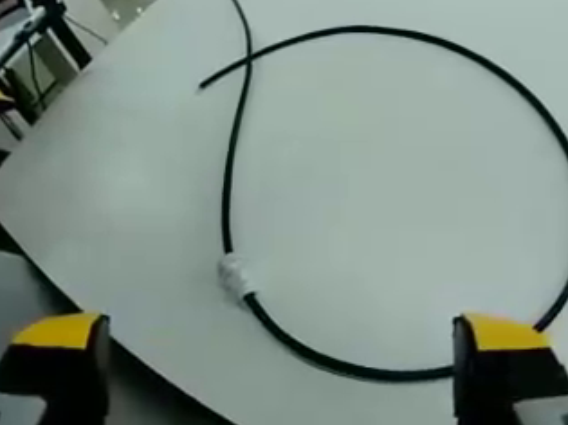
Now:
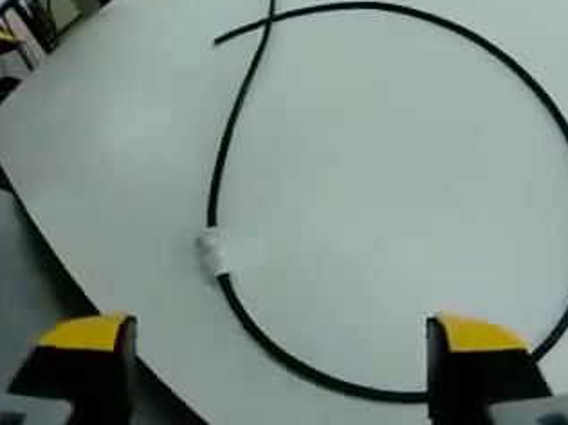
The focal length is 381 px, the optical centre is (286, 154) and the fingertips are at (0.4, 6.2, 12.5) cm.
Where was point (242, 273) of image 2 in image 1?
[265, 290]
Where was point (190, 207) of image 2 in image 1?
[203, 240]
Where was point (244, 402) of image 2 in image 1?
[285, 406]
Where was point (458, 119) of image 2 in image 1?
[445, 123]
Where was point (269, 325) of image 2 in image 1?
[298, 332]
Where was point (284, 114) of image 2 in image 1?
[278, 144]
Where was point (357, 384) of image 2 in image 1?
[388, 369]
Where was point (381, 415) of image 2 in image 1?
[414, 394]
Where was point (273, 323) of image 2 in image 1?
[301, 330]
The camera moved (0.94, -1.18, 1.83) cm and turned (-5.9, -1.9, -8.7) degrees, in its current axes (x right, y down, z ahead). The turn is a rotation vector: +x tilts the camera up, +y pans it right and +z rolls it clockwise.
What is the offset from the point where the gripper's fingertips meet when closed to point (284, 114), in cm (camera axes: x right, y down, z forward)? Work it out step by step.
Match in image 1: (278, 144)
Lens distortion: small
Corrected for the turn = (278, 144) rotated by (5.9, 1.9, 8.7) degrees = (295, 104)
Disparity in x = 295 - 284 = 11 px
Pixels from centre = 295 - 286 = 9 px
Depth = (focal length × move right - pixels from centre × move ahead) / disparity = (381 × 0.94 - 9 × 1.83) / 11 = (358.14 - 16.47) / 11 = 341.67 / 11 = 31.1 cm
Right of the camera = (x - centre x) × depth / focal length = (284 - 286) × 31.1 / 381 = -0.2 cm
Down from the camera = (y - centre y) × depth / focal length = (114 - 154) × 31.1 / 381 = -3.3 cm
From the fingertips = (right, down, depth) - fingertips = (-0.2, -3.3, 31.1) - (0.4, 6.2, 12.5) = (-0.6, -9.5, 18.6) cm
Would the fingertips close on that exact spot? no
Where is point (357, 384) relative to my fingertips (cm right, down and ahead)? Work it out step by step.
Match in image 1: (388, 369)
Lens distortion: large, but it mostly cancels out here
Corrected for the turn = (388, 369) rotated by (5.9, 1.9, 8.7) degrees = (366, 335)
Disparity in y = 335 - 384 = -49 px
Pixels from centre = 335 - 154 = 181 px
Depth = (focal length × move down - pixels from centre × move ahead) / disparity = (381 × (-1.18) - 181 × 1.83) / (-49) = (-449.58 - 331.23) / (-49) = -780.81 / (-49) = 15.9 cm
Right of the camera ≈ 3.5 cm
Down from the camera ≈ 11.3 cm
From the fingertips = (right, down, depth) - fingertips = (3.5, 11.3, 15.9) - (0.4, 6.2, 12.5) = (3.1, 5.1, 3.4) cm
Would the fingertips close on that exact spot? no
